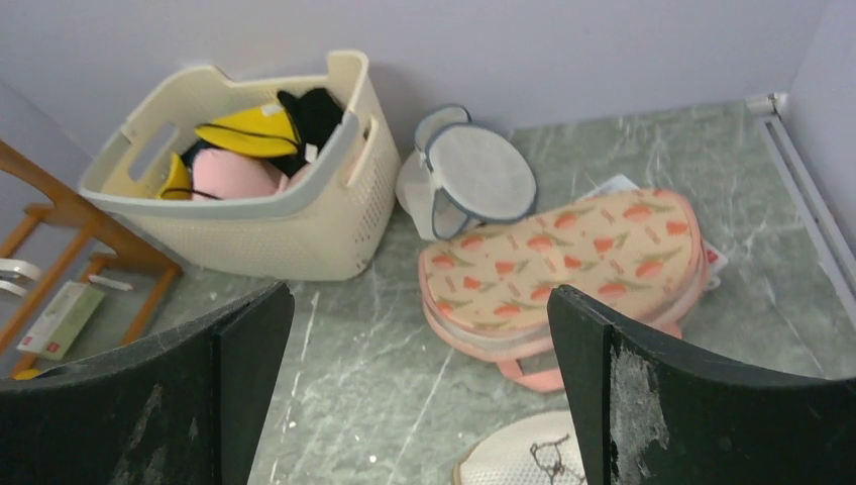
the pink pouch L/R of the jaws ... right
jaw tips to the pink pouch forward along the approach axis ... 0.230 m
